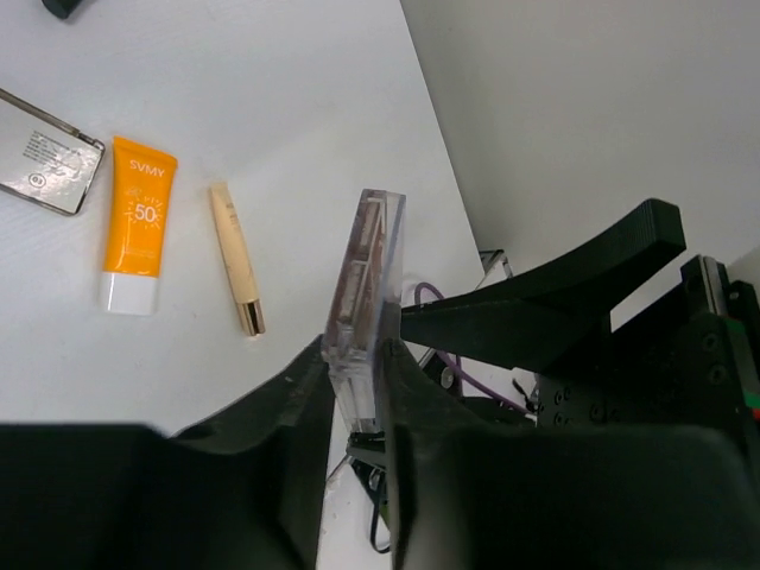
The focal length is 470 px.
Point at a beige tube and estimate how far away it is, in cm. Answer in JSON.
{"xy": [241, 276], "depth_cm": 36.8}
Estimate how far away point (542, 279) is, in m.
0.175
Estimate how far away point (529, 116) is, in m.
0.588
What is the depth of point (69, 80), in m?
0.287
